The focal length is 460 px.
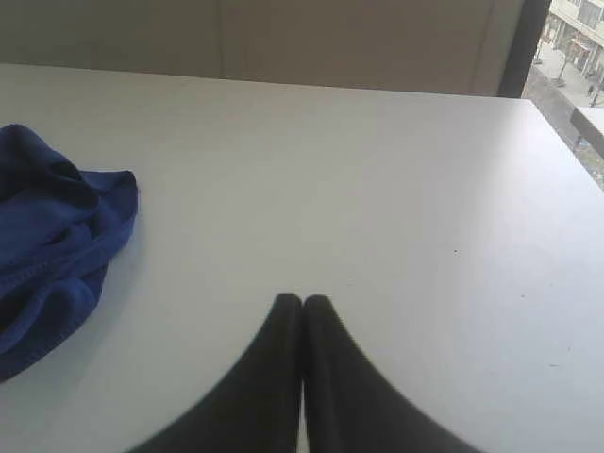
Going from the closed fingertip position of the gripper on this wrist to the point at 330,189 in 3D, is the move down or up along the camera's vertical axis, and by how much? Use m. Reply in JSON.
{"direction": "up", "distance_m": 0.050}

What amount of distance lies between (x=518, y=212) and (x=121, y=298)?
14.51 inches

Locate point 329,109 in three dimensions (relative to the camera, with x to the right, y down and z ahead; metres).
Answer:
(0.041, -0.137, 0.656)

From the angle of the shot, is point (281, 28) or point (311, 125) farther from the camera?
point (281, 28)

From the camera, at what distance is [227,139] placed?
1.863 feet

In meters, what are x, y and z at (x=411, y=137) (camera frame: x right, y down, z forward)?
(0.139, -0.087, 0.590)

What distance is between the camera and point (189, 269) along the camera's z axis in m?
0.38

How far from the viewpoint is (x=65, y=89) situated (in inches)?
26.98

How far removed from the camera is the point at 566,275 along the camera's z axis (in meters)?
0.39

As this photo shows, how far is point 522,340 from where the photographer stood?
0.33 meters

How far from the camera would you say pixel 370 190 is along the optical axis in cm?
48.4

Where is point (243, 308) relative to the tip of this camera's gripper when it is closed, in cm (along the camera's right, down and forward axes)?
(-4.2, 4.3, 22.3)

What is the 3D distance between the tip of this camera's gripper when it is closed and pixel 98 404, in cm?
21.5

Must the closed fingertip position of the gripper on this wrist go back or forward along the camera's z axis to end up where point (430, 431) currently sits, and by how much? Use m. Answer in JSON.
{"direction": "back", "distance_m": 0.056}

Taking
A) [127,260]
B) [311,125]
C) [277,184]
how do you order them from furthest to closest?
[311,125] > [277,184] > [127,260]

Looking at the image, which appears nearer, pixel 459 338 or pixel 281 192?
pixel 459 338

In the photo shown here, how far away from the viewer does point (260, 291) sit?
358 millimetres

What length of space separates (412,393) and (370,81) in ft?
2.12

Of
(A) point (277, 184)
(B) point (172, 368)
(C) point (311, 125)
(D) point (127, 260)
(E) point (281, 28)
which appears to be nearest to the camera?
(B) point (172, 368)

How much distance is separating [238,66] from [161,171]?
378 mm

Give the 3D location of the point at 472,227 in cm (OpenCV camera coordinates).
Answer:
(16.0, 2.0, 43.5)

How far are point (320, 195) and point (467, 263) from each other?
0.509 ft

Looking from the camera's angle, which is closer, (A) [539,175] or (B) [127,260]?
(B) [127,260]

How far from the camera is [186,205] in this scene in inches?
17.67

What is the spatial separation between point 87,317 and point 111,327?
0.065ft

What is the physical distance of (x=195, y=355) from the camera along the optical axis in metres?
0.31

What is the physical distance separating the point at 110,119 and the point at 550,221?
524mm
